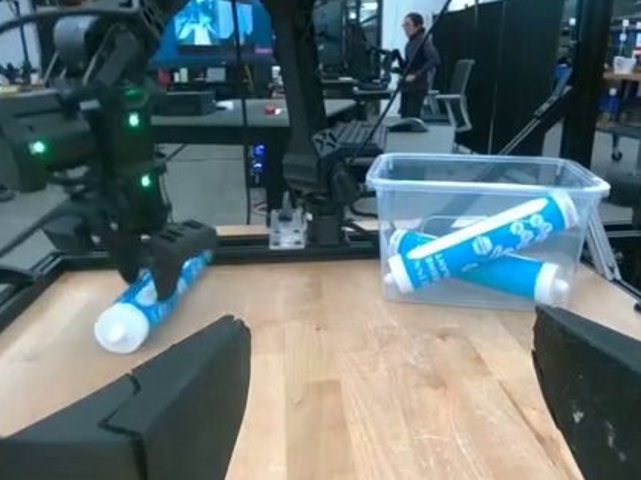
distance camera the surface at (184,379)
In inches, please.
2.9 in

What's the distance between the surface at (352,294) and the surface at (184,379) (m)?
0.530 m

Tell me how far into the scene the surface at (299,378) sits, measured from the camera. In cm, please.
44.3 cm

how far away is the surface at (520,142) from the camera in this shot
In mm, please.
688 mm

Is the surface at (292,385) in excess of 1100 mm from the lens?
no

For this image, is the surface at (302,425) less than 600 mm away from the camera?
yes

